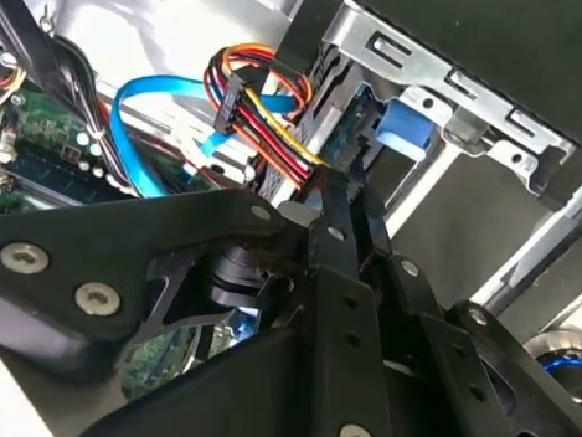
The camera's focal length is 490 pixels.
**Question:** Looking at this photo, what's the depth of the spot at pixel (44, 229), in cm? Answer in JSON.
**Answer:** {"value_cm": 7.7}

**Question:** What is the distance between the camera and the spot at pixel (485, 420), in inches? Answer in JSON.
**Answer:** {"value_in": 3.0}

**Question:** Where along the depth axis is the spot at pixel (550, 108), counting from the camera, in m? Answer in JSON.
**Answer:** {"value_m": 0.132}

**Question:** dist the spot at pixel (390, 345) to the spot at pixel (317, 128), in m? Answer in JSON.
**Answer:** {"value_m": 0.086}

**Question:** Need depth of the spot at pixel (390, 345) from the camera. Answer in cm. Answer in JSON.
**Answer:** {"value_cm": 10.9}

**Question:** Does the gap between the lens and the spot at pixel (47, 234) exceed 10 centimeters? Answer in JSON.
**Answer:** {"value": false}

